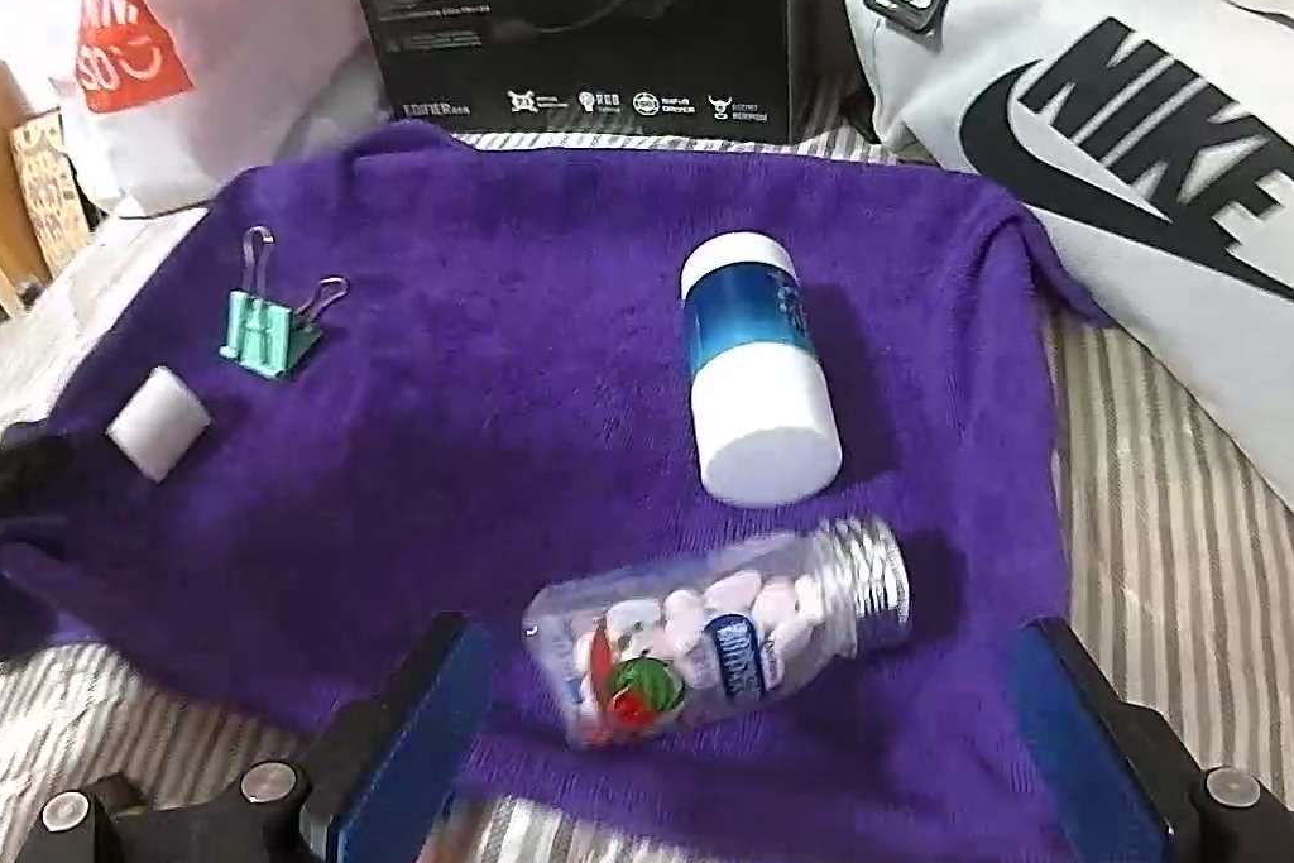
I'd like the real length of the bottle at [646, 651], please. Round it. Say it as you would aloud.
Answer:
eight centimetres
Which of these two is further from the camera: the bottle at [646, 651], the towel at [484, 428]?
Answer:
the towel
